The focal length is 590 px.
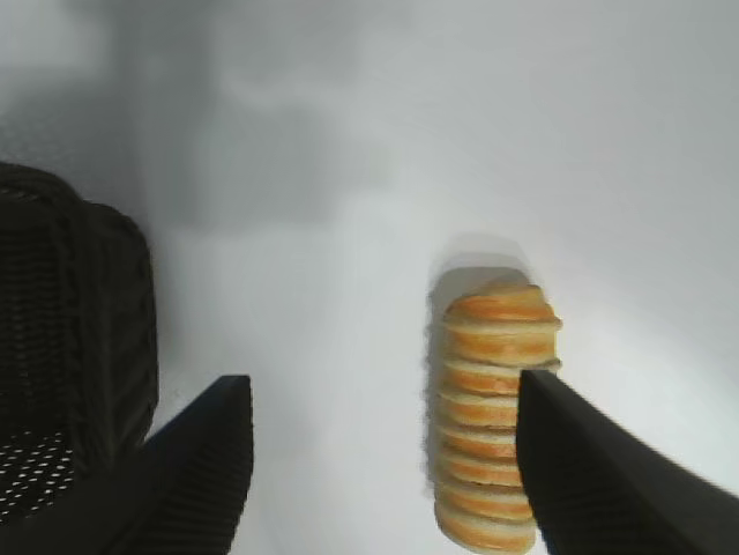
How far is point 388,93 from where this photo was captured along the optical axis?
1.151 ft

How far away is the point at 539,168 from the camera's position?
347 millimetres

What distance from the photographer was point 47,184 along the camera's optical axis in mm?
272

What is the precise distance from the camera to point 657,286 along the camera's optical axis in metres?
0.346

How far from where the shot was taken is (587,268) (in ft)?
1.141

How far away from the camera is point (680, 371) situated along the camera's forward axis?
34.7 centimetres

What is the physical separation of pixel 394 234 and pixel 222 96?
0.132m

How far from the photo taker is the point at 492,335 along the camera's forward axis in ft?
1.032

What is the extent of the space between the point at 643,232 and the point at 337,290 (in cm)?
18.3

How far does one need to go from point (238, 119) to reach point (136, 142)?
0.063 m

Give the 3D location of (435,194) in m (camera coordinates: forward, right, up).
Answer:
(0.353, 0.037, 0.042)

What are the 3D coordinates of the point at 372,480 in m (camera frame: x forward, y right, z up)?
(0.374, -0.001, -0.136)

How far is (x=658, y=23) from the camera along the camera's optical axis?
334 millimetres

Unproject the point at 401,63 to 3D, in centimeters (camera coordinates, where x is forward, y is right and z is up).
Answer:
(34.8, 1.6, 11.8)

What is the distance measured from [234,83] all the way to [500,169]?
0.546 ft

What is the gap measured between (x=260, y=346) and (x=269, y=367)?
0.56 inches

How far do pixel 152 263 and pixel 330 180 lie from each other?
0.399ft

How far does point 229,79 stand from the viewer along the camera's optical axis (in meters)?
0.357
